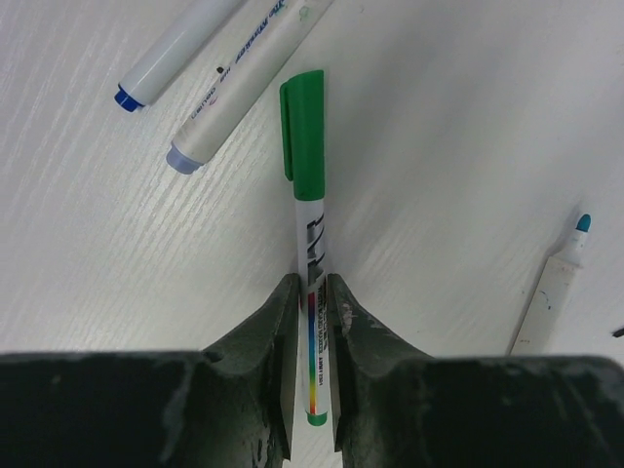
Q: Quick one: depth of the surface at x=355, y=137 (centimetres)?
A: 13
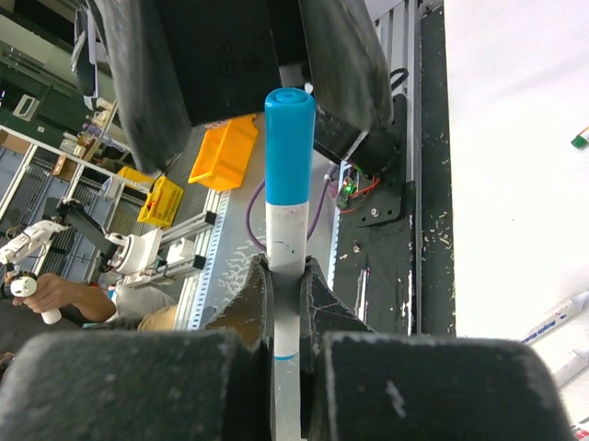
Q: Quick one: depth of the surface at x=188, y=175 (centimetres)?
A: 369
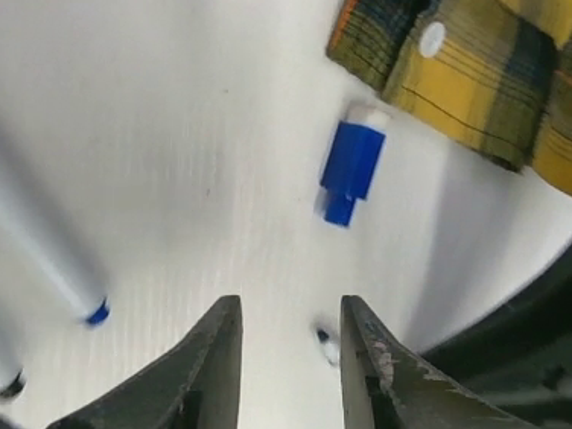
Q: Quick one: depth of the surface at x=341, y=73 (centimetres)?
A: 19
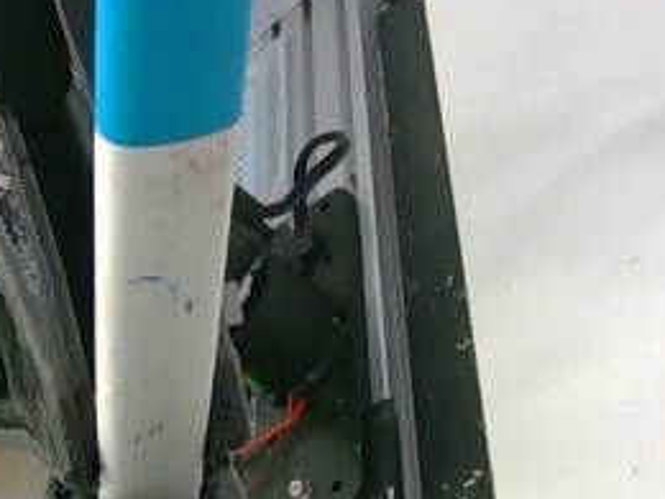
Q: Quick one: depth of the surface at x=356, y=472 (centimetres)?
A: 46
